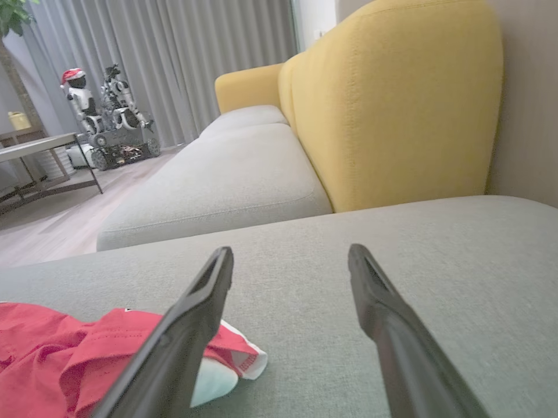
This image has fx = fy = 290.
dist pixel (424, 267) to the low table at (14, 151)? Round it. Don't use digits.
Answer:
Two hundred forty-one centimetres
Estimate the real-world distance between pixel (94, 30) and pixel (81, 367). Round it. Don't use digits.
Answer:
Four hundred twenty-one centimetres
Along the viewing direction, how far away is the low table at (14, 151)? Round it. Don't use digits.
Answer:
One hundred eighty-two centimetres
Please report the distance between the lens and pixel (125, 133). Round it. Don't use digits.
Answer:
Three hundred twenty-two centimetres
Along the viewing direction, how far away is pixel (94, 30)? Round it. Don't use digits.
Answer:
Three hundred twenty-eight centimetres
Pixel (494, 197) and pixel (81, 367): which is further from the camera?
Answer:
Pixel (494, 197)
